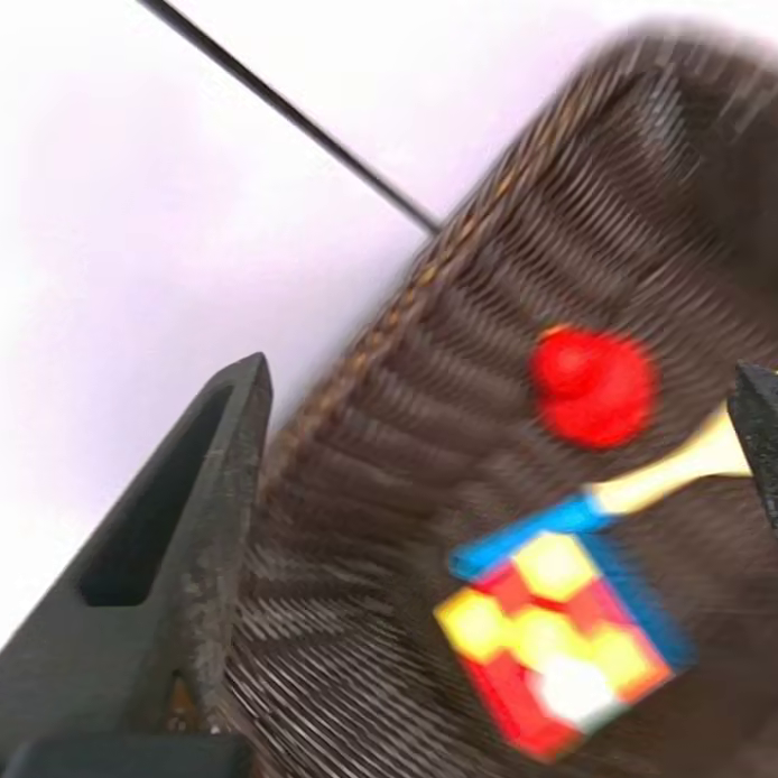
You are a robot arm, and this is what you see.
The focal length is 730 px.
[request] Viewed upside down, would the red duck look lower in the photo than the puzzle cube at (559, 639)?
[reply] Yes.
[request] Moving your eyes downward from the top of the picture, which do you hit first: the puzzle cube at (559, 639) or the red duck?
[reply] The red duck.
